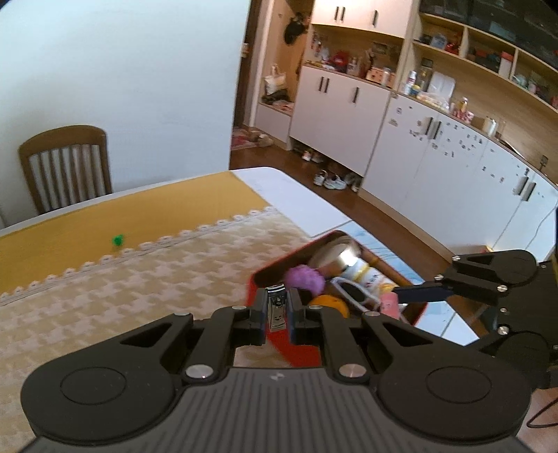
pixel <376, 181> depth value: 202.1 cm.
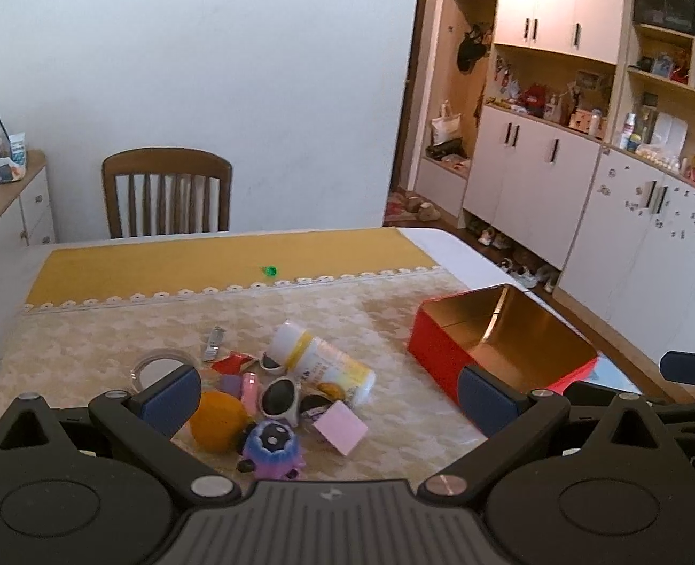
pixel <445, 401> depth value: 42.1 cm.
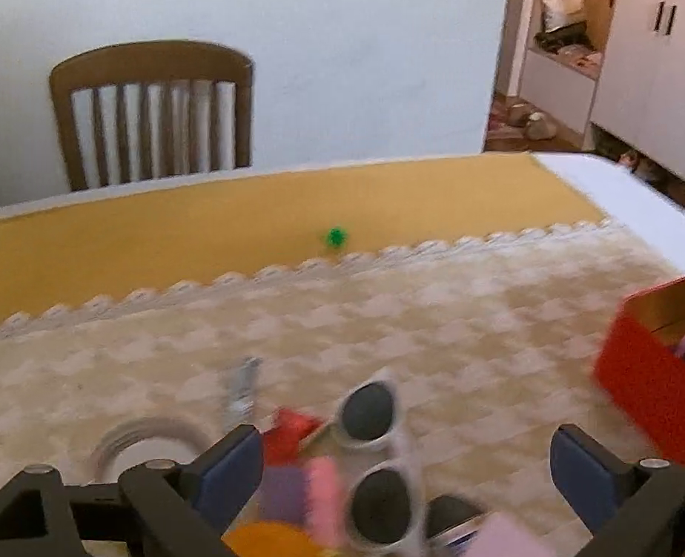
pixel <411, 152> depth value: 141.1 cm.
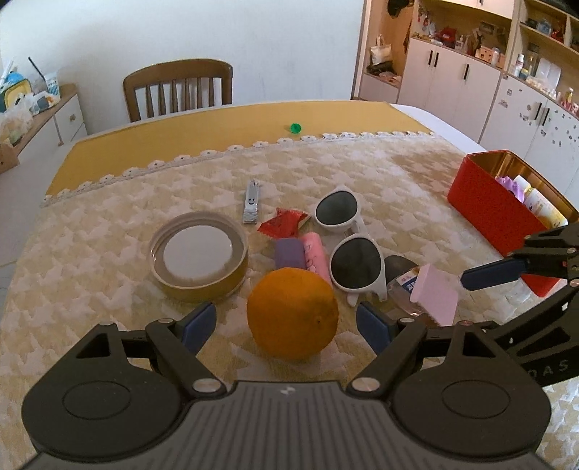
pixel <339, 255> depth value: 20.8 cm.
